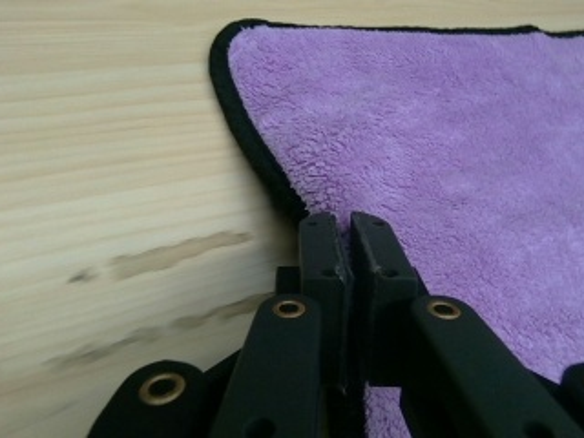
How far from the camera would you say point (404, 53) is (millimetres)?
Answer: 203 mm
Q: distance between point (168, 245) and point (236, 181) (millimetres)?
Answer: 36 mm
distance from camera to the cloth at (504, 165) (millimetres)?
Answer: 185 mm
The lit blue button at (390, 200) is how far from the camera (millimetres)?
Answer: I don't see a lit blue button.
